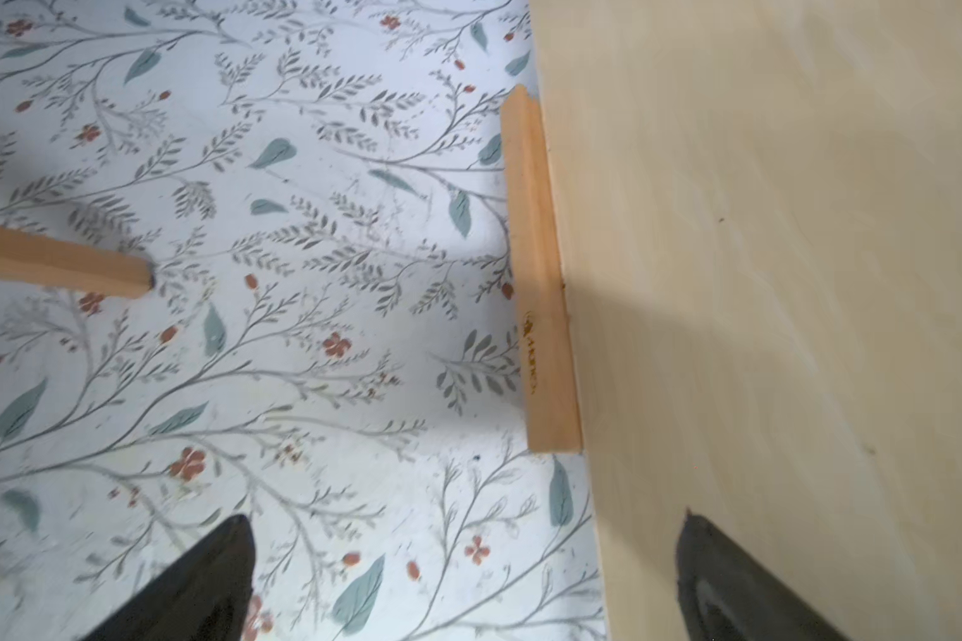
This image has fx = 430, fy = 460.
the wooden strip @ (547, 365) left or right of hand: right
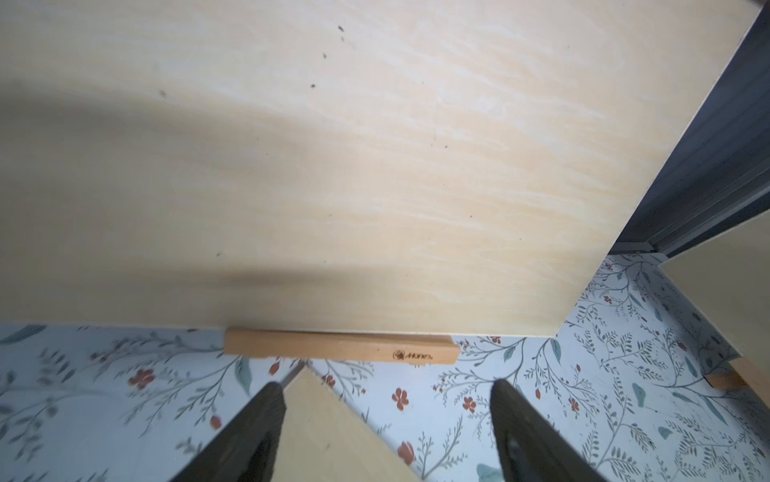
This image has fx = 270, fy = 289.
the plywood board @ (330, 447) left or right of hand: left
